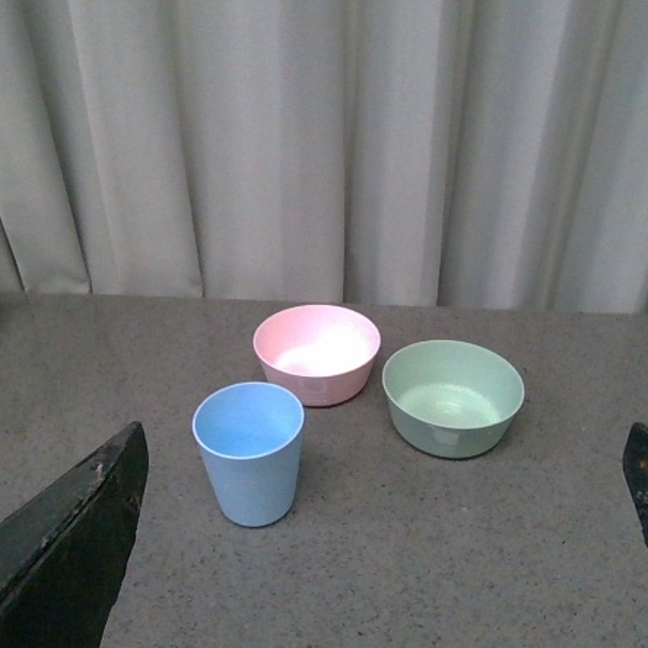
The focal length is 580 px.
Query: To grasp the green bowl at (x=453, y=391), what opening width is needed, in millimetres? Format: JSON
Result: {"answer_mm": 115}
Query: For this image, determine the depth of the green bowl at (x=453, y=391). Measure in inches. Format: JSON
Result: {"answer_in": 21.5}
